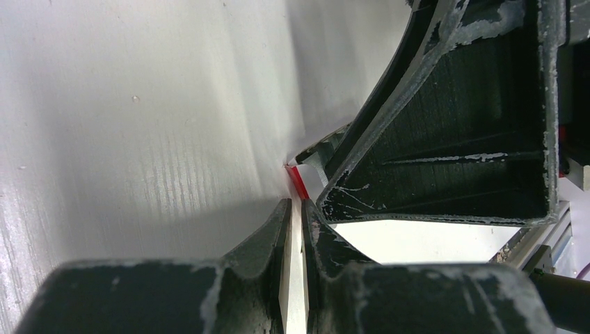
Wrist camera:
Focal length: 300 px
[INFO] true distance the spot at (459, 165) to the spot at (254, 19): 0.113 m
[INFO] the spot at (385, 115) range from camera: 0.100 m
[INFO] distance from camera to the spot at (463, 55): 0.087 m
